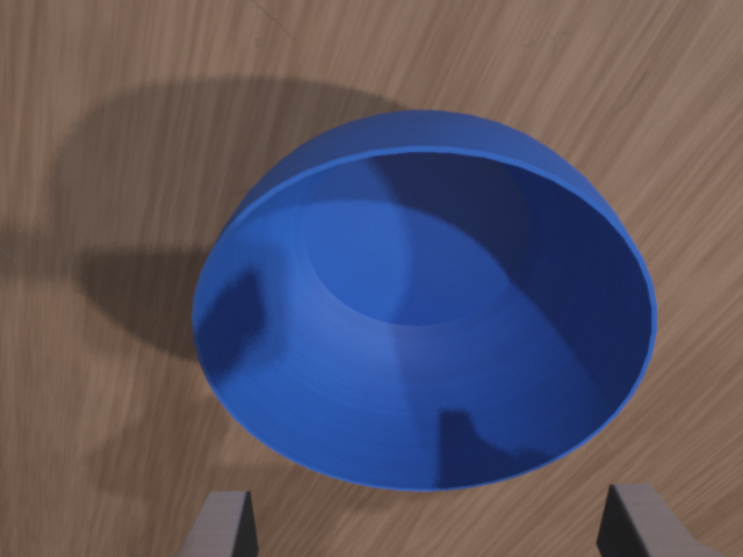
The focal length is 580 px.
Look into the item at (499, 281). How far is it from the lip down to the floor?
0.051 m
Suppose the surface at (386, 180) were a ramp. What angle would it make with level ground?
0 deg
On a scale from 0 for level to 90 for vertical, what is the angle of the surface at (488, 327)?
49 deg
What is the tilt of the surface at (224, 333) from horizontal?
84 deg
